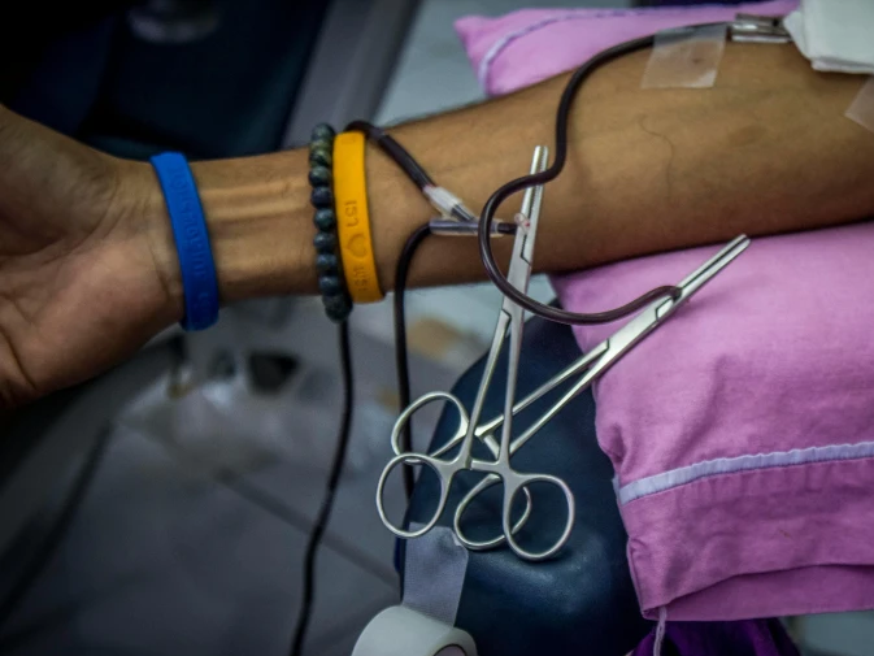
### how far the black beaded bracelet at column 326, row 226 from the yellow silicone wristband at column 353, row 217
Give it in centimeters. No need to be exact. Digits only.
1

### What's the distance to the blue silicone wristband at column 190, row 242 from the camera position in centimeters? No need to be exact. Digits only.
55

### Out of pixel column 39, row 377 and pixel column 836, row 535, which is closer in?
pixel column 836, row 535

### From this vantage point, how far off is the yellow silicone wristband at column 353, row 217 in centimeters? No need to be exact. Digits only.
55

### Am I right that pixel column 751, row 429 is closer to the camera than pixel column 464, row 165, or not?
Yes.

